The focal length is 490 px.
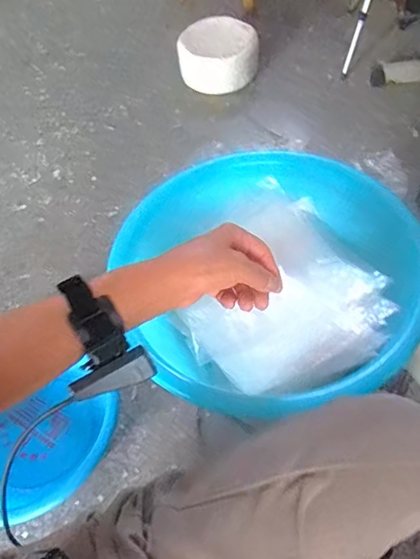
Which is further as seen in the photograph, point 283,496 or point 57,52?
point 57,52

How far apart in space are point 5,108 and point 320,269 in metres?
1.190

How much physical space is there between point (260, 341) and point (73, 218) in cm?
74.5

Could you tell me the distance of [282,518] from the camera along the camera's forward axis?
35.2 cm

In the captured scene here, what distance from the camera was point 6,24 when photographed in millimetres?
1711

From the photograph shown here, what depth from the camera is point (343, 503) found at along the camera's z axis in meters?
0.350

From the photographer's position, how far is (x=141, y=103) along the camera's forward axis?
140.4 centimetres

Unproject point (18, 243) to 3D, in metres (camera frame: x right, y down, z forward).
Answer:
(-0.446, -0.083, 1.155)

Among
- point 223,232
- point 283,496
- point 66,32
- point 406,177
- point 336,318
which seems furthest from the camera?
point 66,32

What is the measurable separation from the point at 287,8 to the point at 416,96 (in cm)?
55.8

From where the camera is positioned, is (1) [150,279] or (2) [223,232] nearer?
(1) [150,279]

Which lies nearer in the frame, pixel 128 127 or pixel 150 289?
pixel 150 289

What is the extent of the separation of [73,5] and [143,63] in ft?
1.405

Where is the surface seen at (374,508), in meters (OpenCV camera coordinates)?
(0.123, 0.170, 0.352)

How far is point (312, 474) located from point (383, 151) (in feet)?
3.299

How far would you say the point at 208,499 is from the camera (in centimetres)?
37.0

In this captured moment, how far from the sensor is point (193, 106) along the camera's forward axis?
55.08 inches

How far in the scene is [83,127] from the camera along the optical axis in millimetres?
1355

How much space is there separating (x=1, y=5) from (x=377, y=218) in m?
1.719

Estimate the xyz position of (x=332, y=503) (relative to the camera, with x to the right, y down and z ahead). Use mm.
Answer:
(90, 165, 350)

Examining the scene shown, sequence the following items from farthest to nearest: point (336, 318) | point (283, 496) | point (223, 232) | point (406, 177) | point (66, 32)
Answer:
point (66, 32) → point (406, 177) → point (336, 318) → point (223, 232) → point (283, 496)

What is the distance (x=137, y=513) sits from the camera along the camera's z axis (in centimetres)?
38.8

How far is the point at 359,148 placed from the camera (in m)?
1.215
